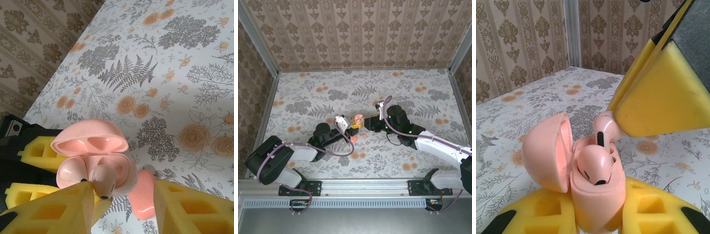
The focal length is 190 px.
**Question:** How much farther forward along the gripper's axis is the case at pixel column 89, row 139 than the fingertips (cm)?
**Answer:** 2.0

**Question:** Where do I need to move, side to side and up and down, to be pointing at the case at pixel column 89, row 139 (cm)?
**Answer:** 1.9 to the left, 1.6 up

